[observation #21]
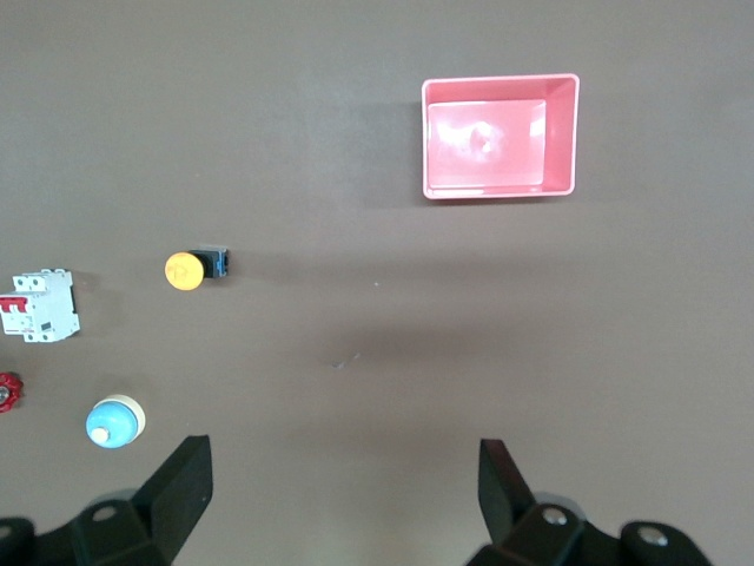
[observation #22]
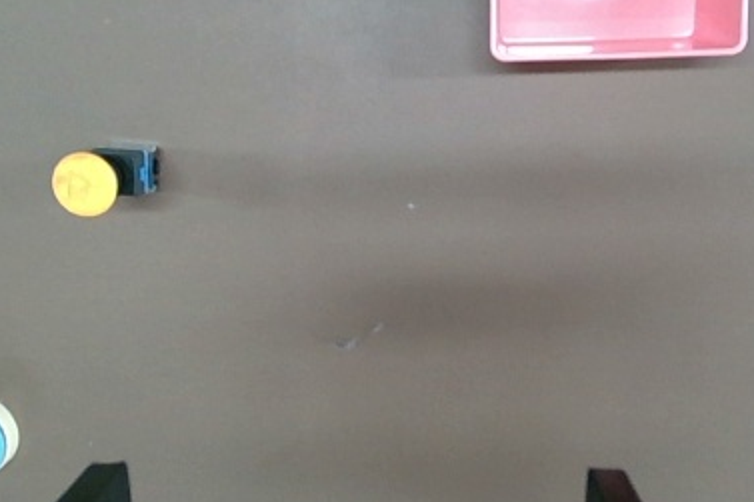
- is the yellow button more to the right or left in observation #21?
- left
